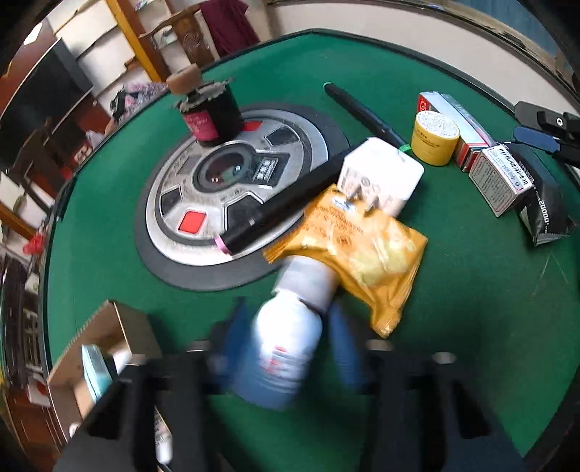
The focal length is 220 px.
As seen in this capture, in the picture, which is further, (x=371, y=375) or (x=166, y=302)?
(x=166, y=302)

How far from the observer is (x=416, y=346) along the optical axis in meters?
0.105

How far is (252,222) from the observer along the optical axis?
14.3 centimetres

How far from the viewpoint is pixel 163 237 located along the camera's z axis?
0.573 feet

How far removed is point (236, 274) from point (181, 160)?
0.160 metres

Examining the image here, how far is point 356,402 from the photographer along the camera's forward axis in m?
0.099

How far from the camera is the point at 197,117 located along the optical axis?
178mm

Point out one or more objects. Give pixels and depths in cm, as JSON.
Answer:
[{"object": "round metal hub", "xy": [232, 196], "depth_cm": 17.5}, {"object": "white plug", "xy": [384, 178], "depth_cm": 11.1}, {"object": "black pen", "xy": [286, 207], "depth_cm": 14.5}, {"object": "table", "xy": [471, 309], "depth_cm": 10.3}, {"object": "white bottle", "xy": [290, 349], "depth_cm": 9.1}, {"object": "orange snack bag", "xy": [363, 254], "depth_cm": 10.6}]

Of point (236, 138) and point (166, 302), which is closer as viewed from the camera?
point (166, 302)

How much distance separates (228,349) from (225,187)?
13.9 centimetres

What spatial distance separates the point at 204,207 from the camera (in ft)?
0.582

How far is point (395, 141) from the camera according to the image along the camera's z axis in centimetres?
15.7

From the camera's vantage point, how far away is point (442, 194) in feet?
0.461

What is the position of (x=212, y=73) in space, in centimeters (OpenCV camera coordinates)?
(-16.4, -36.7, 35.4)

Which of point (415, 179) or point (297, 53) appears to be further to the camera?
point (297, 53)

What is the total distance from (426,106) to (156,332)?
31.3cm

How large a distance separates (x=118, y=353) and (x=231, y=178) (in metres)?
0.184

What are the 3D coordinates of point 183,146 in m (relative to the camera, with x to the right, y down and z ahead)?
(-0.128, -0.119, 0.231)
